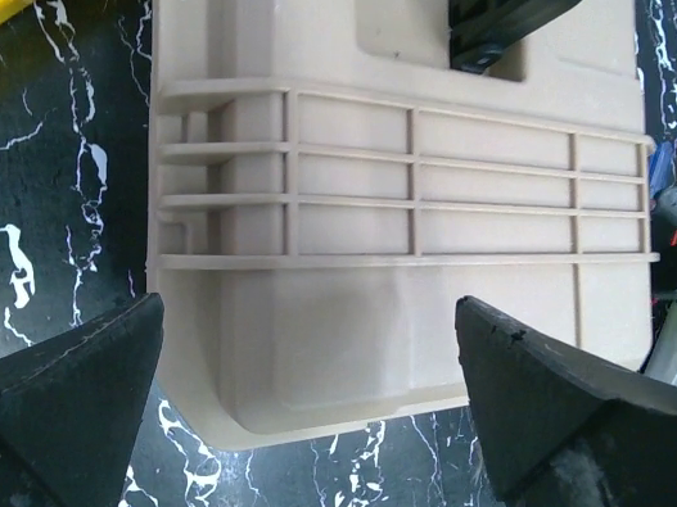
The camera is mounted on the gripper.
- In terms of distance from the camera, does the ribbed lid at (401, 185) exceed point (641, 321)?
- No
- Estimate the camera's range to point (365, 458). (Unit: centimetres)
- 41.9 centimetres from the camera.
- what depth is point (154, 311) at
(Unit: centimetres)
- The depth is 14.1 centimetres.
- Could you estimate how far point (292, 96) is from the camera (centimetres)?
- It's about 15.5 centimetres away.
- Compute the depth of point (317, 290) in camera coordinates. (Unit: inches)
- Approximately 6.4 inches.
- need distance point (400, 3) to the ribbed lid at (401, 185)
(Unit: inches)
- Estimated: 3.0 inches.
